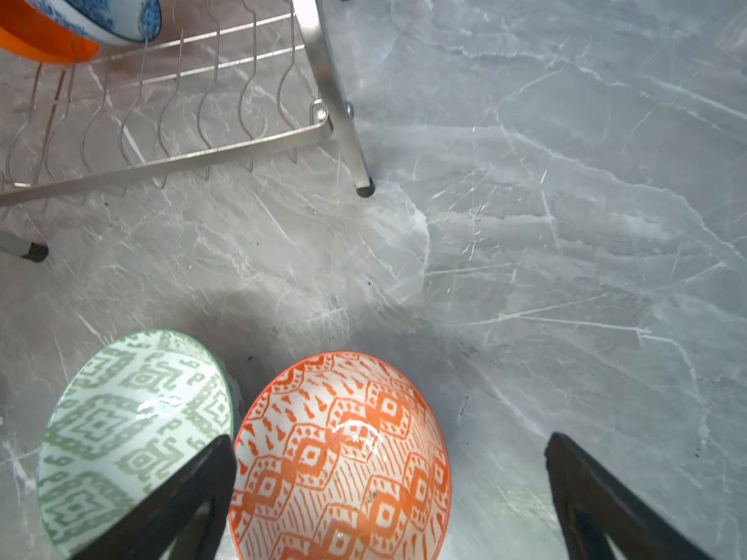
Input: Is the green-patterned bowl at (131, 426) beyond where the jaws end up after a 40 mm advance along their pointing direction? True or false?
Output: true
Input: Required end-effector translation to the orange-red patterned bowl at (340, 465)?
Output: About 30 mm to the left, 110 mm down and 68 mm forward.
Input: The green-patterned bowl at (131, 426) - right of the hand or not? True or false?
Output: false
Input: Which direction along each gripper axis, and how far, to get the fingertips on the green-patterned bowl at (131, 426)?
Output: Measured from the fingertips in gripper coordinates, the green-patterned bowl at (131, 426) lies 177 mm to the left, 100 mm down and 89 mm forward.
